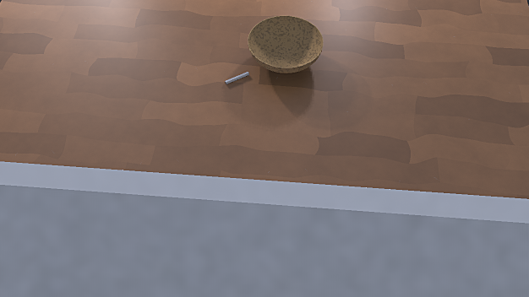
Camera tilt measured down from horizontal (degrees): 54
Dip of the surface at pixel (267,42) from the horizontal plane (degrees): 34
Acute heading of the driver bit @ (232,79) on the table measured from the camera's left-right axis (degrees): 30
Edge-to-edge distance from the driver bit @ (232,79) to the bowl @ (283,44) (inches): 1.0
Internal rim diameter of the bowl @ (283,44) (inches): 5.4
